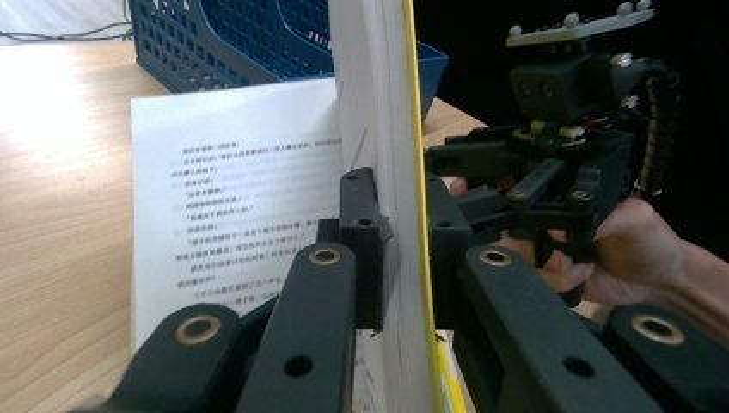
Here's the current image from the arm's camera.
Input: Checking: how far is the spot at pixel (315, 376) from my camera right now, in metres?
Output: 0.049
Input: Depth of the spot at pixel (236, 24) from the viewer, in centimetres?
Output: 43.8
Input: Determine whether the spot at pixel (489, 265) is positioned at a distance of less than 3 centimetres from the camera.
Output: No
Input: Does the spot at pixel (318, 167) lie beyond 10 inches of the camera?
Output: No
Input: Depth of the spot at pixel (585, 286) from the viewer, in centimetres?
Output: 23.3
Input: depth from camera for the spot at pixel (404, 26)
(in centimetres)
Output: 8.3
